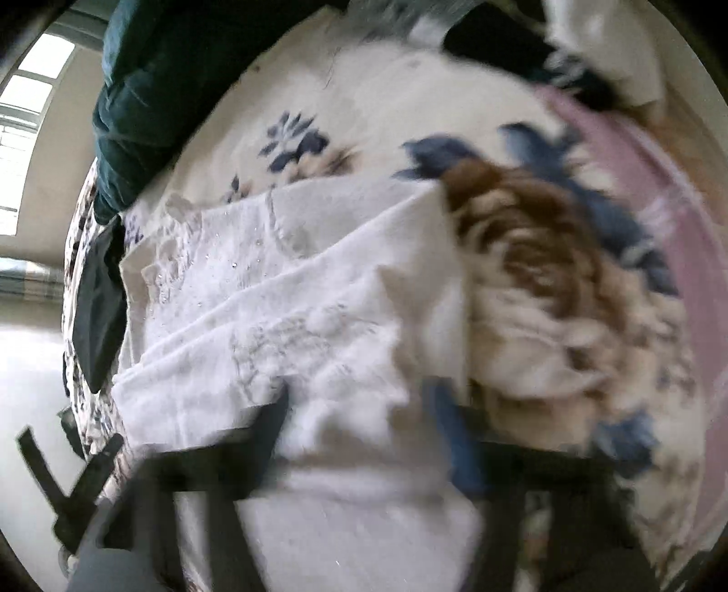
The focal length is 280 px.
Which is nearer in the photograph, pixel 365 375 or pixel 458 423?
pixel 458 423

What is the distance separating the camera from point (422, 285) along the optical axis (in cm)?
13.5

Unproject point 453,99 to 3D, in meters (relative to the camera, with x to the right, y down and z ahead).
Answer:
(0.068, -0.156, 0.159)

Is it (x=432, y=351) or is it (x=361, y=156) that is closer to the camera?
(x=432, y=351)

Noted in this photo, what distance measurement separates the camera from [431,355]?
0.130m

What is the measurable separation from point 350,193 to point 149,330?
0.302m

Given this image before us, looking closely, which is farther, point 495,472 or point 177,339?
point 177,339

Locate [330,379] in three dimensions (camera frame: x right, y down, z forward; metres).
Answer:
(-0.017, 0.036, 0.138)

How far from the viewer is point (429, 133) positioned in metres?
0.167

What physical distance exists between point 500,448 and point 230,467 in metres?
0.076

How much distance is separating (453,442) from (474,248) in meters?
0.113

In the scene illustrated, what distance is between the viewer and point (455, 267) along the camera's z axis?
14.1cm

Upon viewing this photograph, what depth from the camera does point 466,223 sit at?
154 mm

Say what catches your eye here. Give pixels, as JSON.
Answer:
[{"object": "teal garment", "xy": [150, 91]}, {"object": "white garment", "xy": [282, 319]}, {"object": "pink striped band", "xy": [674, 219]}]

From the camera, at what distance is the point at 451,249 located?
5.58 inches

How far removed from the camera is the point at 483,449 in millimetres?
66

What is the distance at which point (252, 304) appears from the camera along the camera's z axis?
17.9 centimetres

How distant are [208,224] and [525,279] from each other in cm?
27.0
